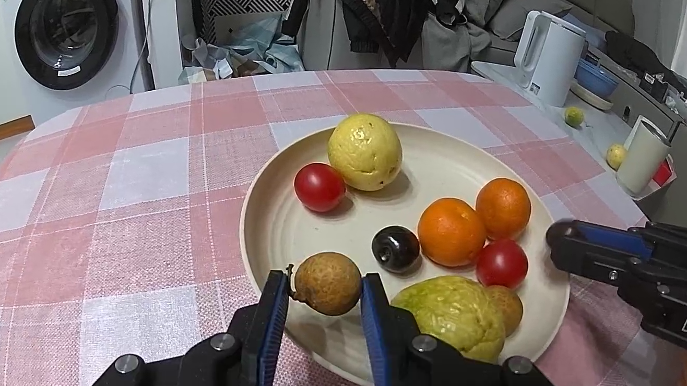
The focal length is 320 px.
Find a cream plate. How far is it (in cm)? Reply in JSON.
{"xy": [276, 231], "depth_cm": 18.2}
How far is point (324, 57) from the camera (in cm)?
102.3
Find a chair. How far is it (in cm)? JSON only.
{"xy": [322, 36], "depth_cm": 100.5}
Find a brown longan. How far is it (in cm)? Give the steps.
Pixel: (328, 284)
Endpoints: (313, 309), (344, 255)
Size in pixels = √((344 - 313)² + (309 - 255)²) = 62 px
Real size ≈ 2.3 cm
Distance = focal length × real size / size in pixels = 320 × 2.3 / 62 = 11.9 cm
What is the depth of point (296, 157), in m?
0.21
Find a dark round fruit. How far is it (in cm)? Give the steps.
Pixel: (394, 249)
Endpoints: (377, 261), (416, 237)
Size in pixels = √((416 - 377)² + (261 - 237)²) = 46 px
Real size ≈ 2.4 cm
Distance = focal length × real size / size in pixels = 320 × 2.4 / 46 = 16.7 cm
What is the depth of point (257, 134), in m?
0.27
